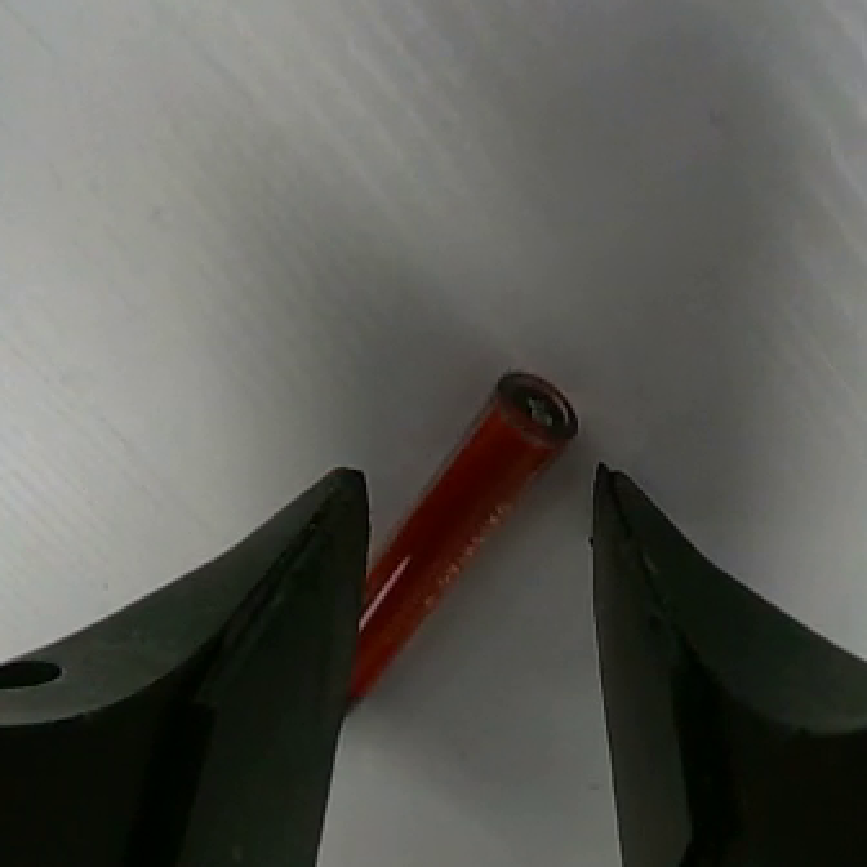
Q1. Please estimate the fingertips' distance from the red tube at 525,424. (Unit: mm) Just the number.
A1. 15

